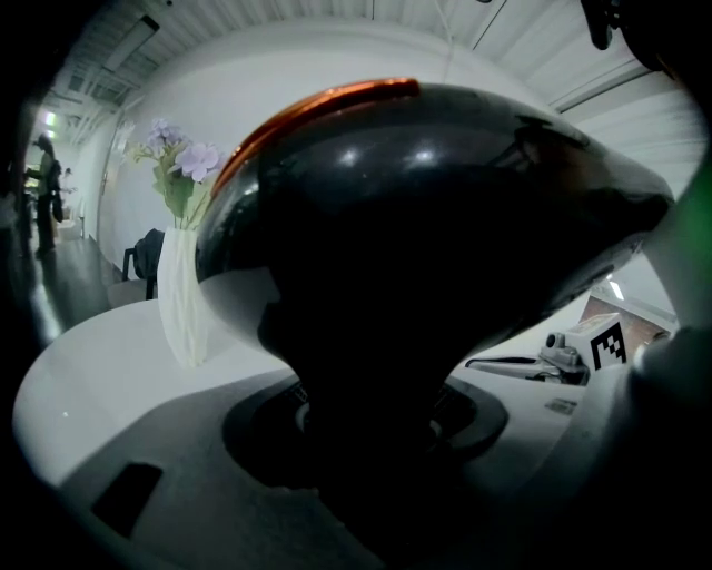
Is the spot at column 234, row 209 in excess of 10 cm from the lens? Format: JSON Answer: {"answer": false}
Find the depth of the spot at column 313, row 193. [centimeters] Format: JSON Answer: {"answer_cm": 5.9}
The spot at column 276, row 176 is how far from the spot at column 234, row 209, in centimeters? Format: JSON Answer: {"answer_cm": 2.6}
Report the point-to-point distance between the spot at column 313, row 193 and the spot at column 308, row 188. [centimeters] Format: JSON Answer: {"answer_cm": 0.3}
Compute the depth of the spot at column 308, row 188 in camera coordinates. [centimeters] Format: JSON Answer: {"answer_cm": 5.9}
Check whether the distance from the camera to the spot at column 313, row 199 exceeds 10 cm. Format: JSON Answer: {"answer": false}
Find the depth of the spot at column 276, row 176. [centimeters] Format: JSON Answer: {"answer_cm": 6.2}
